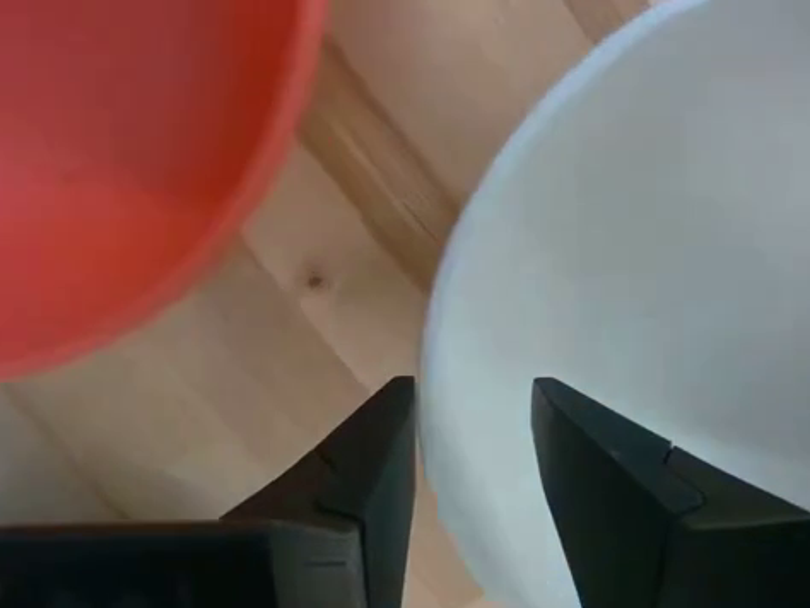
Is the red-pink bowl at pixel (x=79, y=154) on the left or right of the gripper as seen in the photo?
left
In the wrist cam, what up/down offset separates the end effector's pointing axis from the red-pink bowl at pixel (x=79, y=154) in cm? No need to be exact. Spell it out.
four centimetres up
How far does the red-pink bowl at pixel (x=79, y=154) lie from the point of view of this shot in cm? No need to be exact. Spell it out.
fifteen centimetres
